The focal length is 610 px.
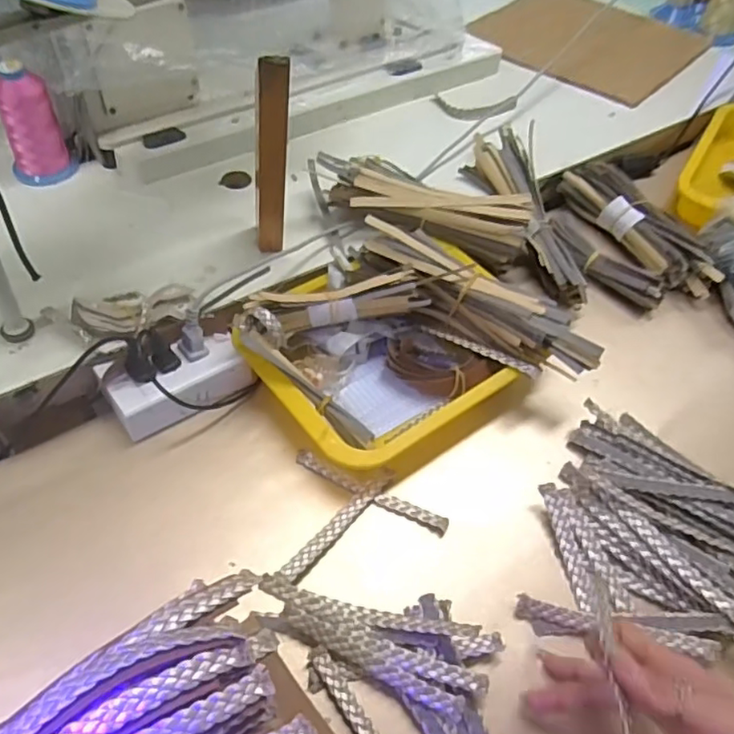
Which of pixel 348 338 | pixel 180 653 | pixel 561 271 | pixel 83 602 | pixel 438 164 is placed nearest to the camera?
pixel 180 653

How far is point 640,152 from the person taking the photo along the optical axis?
0.808 m

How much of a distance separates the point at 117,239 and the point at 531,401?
17.17 inches

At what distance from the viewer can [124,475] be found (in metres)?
0.486

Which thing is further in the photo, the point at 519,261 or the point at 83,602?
the point at 519,261

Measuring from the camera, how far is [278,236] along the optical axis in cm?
60.1

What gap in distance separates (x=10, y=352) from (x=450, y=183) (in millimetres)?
493

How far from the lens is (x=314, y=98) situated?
757 mm

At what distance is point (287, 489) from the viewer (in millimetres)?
496

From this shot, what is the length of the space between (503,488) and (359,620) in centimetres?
17.2

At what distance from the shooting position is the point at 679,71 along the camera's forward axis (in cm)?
91.5

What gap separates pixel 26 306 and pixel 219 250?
0.623 ft

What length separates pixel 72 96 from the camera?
0.638 m

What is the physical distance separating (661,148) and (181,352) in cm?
64.9

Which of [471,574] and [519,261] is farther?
[519,261]

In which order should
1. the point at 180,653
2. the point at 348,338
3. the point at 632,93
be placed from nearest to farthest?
the point at 180,653, the point at 348,338, the point at 632,93

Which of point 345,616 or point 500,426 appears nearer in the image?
point 345,616

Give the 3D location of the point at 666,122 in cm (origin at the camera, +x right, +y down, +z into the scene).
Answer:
(36.9, -30.1, 83.4)

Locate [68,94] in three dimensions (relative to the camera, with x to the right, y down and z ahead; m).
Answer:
(-0.306, -0.278, 0.628)

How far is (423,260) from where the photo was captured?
575 mm

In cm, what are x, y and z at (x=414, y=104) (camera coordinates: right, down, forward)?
(5.7, -32.7, 81.4)

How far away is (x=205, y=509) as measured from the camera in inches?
18.76

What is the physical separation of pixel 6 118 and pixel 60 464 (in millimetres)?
372
